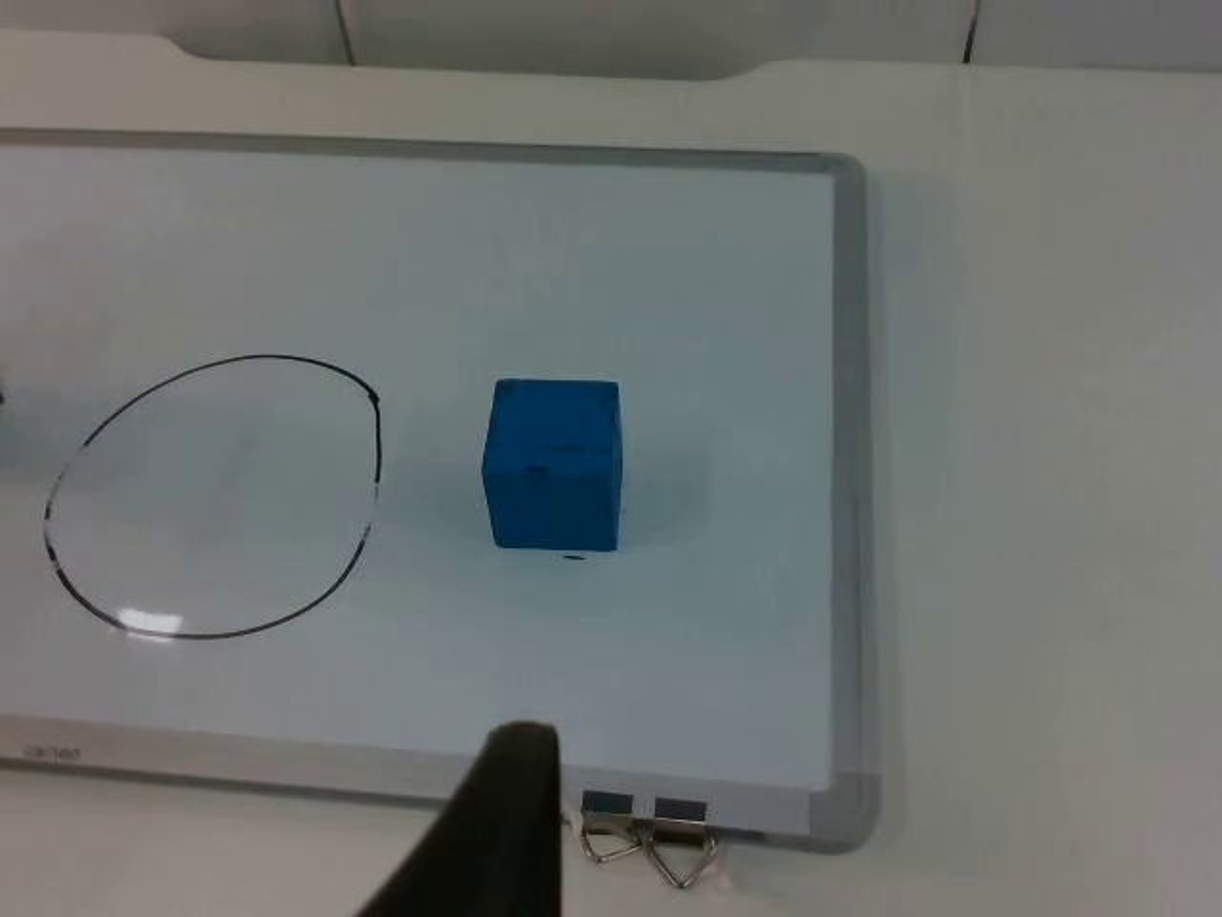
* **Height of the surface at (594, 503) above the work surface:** 3.7 cm
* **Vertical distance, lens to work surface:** 37.1 cm
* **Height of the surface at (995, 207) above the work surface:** 0.0 cm
